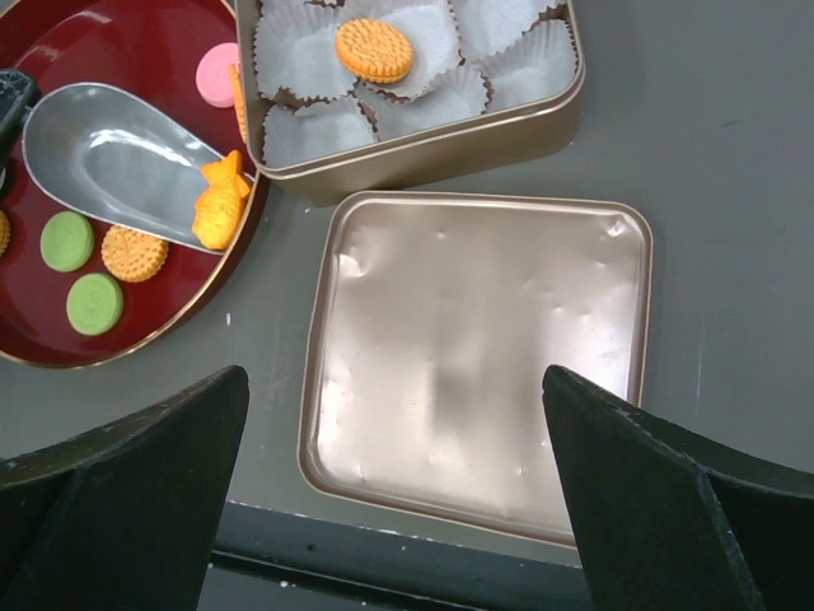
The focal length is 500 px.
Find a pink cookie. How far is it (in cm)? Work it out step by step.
Pixel: (220, 74)
Endpoints: (212, 106), (219, 44)
Span in the image = sqrt((219 - 212)^2 + (106 - 44)^2) = 62 px
Real span ≈ 4.6 cm
Depth = focal length * real span / span in the image = 500 * 4.6 / 62 = 37.1 cm
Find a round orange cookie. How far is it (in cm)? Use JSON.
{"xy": [134, 252], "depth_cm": 34.3}
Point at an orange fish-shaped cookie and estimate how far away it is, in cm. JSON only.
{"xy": [220, 196], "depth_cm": 31.9}
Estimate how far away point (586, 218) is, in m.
0.284
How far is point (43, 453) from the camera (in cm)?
8.3
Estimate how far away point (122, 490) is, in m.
0.082
